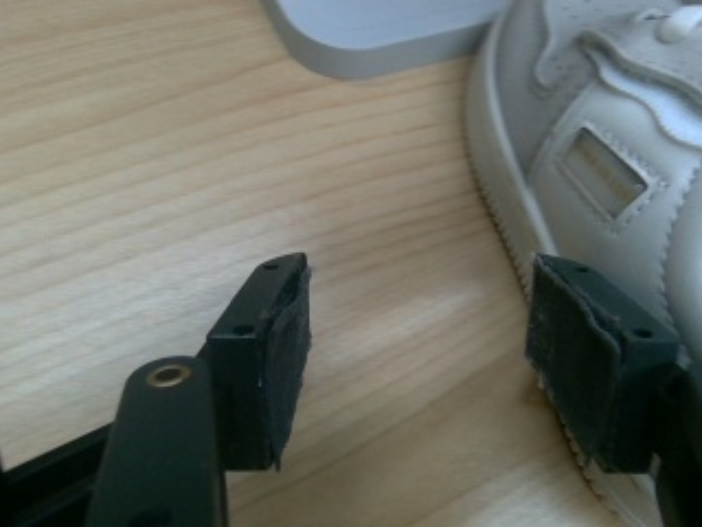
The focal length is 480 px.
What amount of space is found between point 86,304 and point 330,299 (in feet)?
0.19

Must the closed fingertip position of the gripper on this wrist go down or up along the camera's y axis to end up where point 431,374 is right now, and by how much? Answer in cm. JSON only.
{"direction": "down", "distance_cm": 2.1}

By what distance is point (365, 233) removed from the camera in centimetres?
13.1

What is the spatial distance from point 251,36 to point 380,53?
0.04 metres

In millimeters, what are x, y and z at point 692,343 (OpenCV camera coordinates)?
(54, 13, 72)

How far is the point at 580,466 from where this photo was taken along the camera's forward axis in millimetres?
111

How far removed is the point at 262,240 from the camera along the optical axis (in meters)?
0.13

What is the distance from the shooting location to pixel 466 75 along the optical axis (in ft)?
0.53

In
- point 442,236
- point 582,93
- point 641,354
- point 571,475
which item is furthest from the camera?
point 442,236

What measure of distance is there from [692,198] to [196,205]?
0.11 metres

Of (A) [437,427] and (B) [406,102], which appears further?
(B) [406,102]

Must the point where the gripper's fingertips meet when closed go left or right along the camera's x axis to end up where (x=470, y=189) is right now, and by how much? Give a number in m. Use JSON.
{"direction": "right", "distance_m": 0.020}

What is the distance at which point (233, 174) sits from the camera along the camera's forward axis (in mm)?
134

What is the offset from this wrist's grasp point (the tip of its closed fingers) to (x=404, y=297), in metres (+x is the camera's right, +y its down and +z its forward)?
(-0.002, 0.002, 0.013)

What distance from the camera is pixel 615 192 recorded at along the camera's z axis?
7.9 cm

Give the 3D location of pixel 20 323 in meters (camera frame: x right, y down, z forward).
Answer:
(-0.076, 0.014, 0.112)

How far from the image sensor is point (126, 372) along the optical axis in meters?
0.11

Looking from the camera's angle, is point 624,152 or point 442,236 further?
point 442,236

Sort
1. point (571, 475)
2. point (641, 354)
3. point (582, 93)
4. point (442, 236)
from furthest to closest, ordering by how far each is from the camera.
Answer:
1. point (442, 236)
2. point (571, 475)
3. point (582, 93)
4. point (641, 354)

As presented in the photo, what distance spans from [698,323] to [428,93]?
0.361ft

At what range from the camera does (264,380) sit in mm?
70

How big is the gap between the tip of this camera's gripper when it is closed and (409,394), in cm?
2.5

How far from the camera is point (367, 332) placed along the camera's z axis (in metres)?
0.12

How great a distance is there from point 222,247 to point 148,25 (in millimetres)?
83

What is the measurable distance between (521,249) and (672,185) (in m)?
0.04

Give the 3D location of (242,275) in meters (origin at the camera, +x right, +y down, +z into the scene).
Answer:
(-0.027, 0.003, 0.122)

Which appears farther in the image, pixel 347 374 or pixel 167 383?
pixel 347 374
